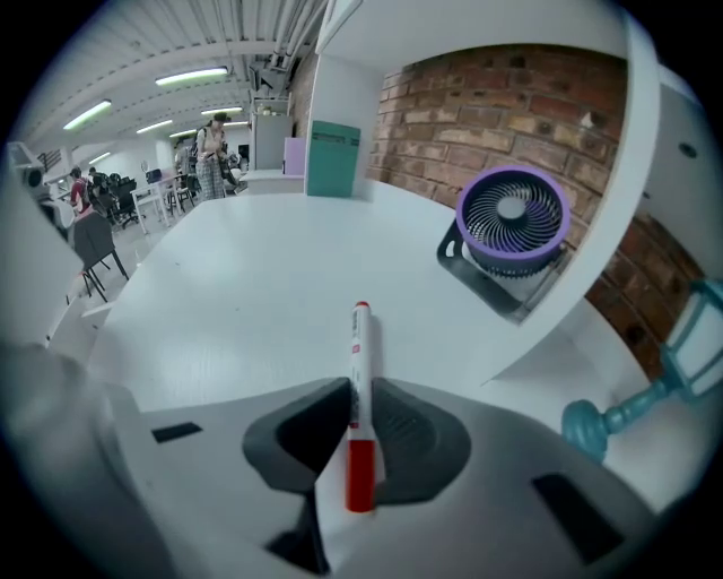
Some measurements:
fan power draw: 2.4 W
Q: which one closer to camera, the point at (x=321, y=236) or the point at (x=260, y=325)?
A: It looks like the point at (x=260, y=325) is nearer.
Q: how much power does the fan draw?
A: The fan draws 2.4 W.
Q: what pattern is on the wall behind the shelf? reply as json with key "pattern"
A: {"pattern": "brick"}
Q: The point at (x=270, y=394): more than 40 millimeters from the lens or not? True or false?
A: true
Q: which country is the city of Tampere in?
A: Finland
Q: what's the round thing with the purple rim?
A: It's a small desk fan.
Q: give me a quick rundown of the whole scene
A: A gripper is holding a white and red marker over a white tabletop. A purple-rimmed fan, a teal lantern-like object and an upright green item are around it, with a brick wall behind. Further back is a bright room with people, chairs and ceiling lights.
Q: What depth would a depth sensor at the camera report for the white red-capped marker near (x=358, y=374)?
A: The camera is 110 millimeters from the white red-capped marker near (x=358, y=374).
Q: The point at (x=482, y=351) is how far from the camera?
A: Around 146 millimeters.
